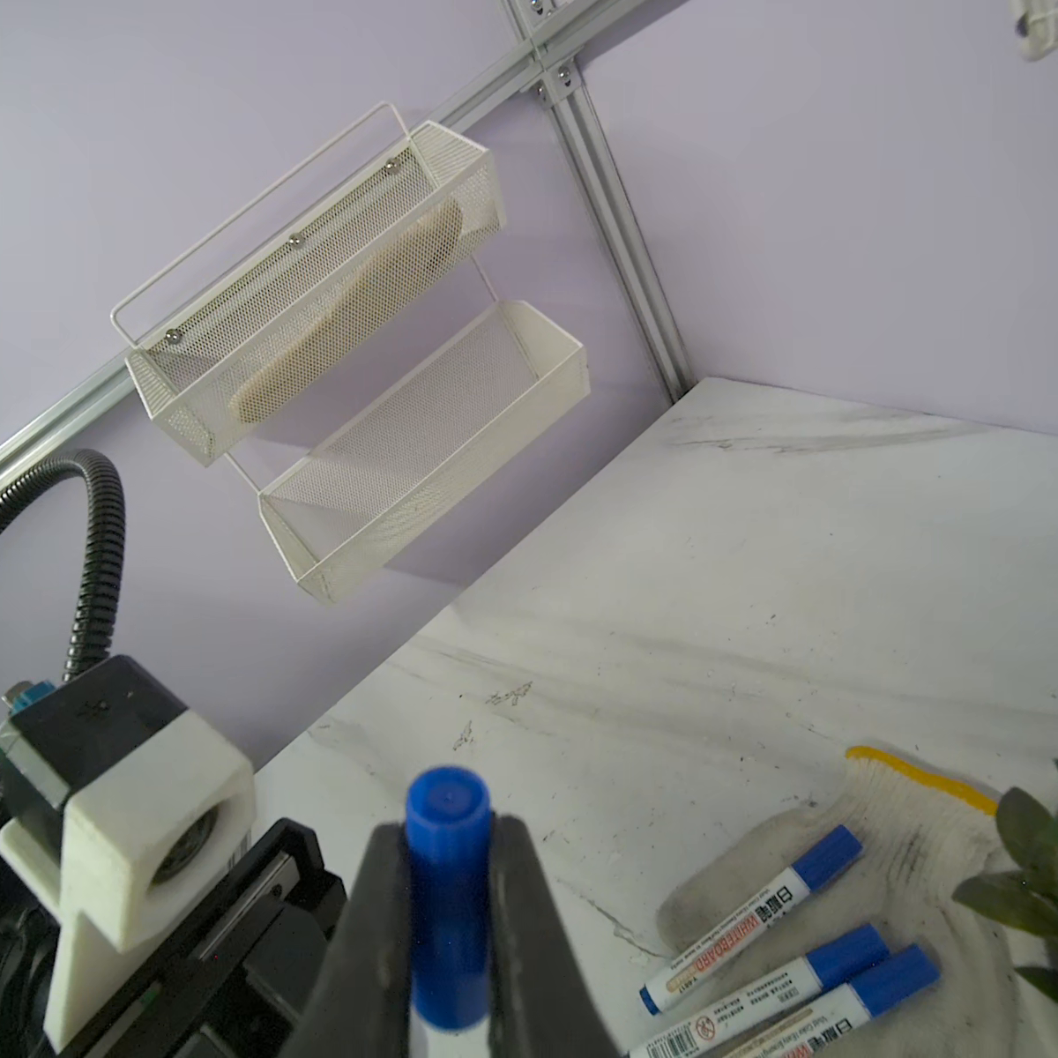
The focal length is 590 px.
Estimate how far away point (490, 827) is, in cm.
8.7
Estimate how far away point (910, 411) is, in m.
0.504
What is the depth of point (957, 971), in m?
0.263
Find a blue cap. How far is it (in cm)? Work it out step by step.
Pixel: (904, 975)
Opposite edges: (860, 1000), (928, 959)
Span in the image = sqrt((928 - 860)^2 + (1000 - 959)^2) = 79 px
True span ≈ 3.5 cm
Distance from the camera = focal length * true span / span in the image = 590 * 3.5 / 79 = 26.1 cm
